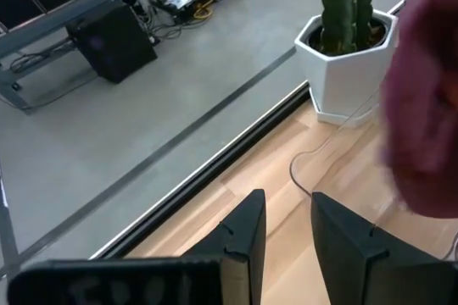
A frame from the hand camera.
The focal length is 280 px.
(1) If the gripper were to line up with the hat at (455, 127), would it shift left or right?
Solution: Right
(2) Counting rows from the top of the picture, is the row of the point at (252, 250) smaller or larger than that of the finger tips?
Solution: Larger
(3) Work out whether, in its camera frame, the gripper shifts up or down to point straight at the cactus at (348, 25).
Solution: Up
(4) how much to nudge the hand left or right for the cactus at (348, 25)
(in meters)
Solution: 0.095 m right
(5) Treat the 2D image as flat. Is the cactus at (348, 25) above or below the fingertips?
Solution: Above
